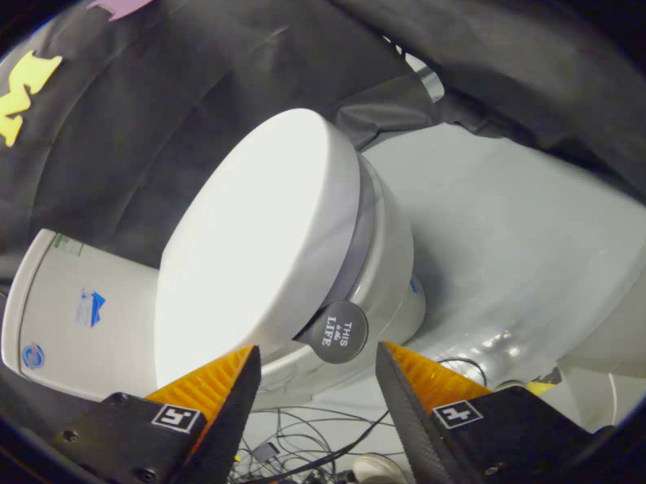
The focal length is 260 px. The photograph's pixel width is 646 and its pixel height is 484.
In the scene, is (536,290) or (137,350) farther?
(536,290)

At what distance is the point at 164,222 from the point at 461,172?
1086 mm

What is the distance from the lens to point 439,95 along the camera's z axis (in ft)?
2.753

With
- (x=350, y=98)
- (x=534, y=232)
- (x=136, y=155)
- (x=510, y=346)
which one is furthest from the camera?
(x=350, y=98)

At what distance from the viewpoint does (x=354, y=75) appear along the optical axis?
733mm

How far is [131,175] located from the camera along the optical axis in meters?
0.716

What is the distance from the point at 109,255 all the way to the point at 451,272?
0.777 metres

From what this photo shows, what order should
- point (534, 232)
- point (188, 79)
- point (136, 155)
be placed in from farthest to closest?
point (136, 155)
point (188, 79)
point (534, 232)

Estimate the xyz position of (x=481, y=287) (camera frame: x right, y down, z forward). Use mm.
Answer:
(349, 113, 490)

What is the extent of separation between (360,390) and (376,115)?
100.2 cm

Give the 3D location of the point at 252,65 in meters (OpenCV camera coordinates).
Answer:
(-0.232, -0.681, 0.651)

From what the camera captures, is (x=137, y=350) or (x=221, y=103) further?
(x=221, y=103)

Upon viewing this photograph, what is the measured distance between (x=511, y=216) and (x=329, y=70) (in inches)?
30.58

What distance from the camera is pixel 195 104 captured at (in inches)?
26.63

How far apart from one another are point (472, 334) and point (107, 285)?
2.499 ft

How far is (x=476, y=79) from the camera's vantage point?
419mm

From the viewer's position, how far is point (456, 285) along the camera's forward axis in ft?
1.735

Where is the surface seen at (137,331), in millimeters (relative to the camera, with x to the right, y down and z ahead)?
(-345, 190, 367)

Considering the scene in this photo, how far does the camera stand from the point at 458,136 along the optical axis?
0.696m

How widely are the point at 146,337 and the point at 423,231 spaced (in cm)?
68.8

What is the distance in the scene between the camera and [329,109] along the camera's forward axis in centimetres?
85.7

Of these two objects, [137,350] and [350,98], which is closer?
[137,350]

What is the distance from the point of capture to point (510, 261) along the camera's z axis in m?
0.471
